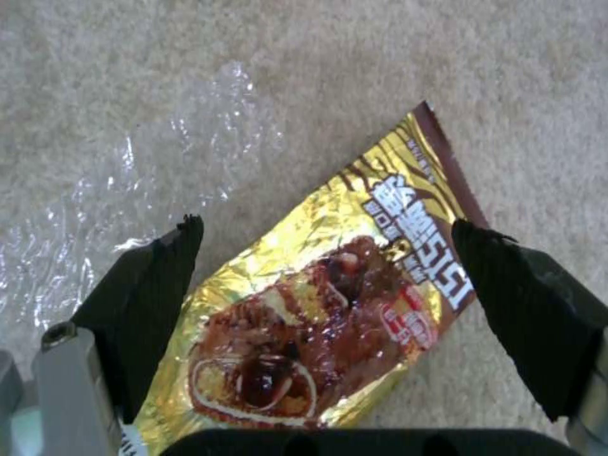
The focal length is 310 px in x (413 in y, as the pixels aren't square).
<question>What's the depth of point <315, 106> in this frame (millimetres)? Digits only.</question>
<answer>174</answer>
<question>Can you tell how far point <365, 81> is from the camera (millimetres)? Digits only.</question>
<answer>182</answer>
<question>Estimate how far from the lens point <97, 213> is. Answer in millimetres. Digits only.</question>
<answer>145</answer>
<question>So how far away from us is point <330, 22> in this picture (millimetres)? Digits only.</question>
<answer>185</answer>
<question>How far from the camera would you say point <296, 166> is (millimetres)? Digits only.</question>
<answer>166</answer>
<question>Which is nearer in depth, point <550, 56> or point <299, 107>?</question>
<answer>point <299, 107></answer>
